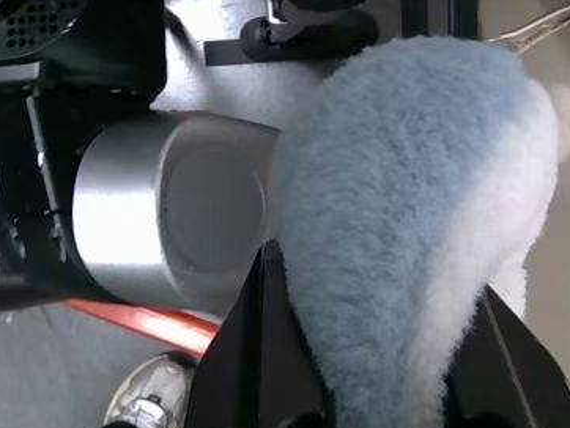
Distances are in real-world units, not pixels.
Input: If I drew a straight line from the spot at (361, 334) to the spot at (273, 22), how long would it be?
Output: 776 mm.
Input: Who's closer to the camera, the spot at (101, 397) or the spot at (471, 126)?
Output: The spot at (471, 126).
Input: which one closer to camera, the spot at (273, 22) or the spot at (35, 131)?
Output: The spot at (35, 131).
